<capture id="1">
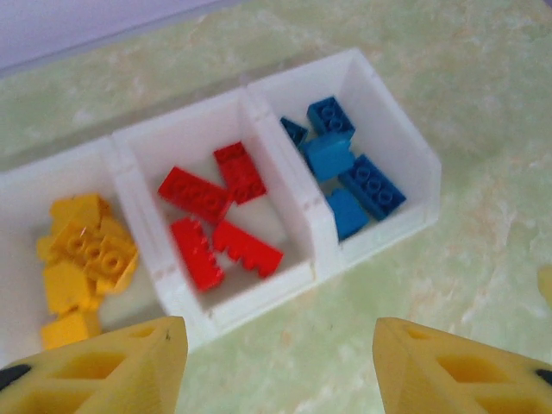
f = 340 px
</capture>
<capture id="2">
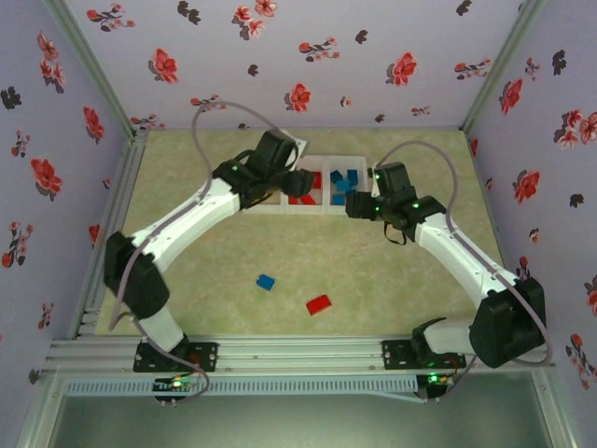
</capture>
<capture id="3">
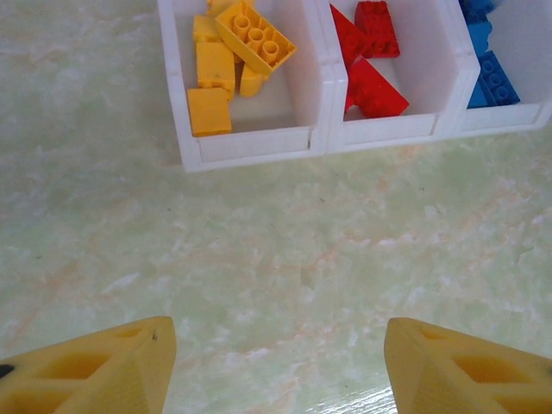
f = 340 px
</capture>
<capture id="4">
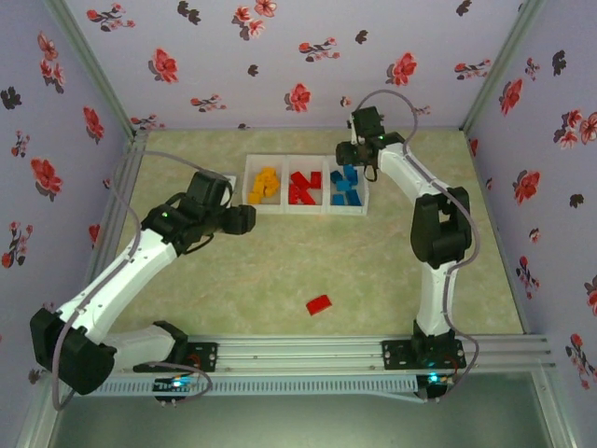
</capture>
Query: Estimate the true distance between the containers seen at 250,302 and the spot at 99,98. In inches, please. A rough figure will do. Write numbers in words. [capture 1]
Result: Eleven inches.
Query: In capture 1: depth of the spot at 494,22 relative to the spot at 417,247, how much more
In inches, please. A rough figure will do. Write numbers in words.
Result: Five inches.
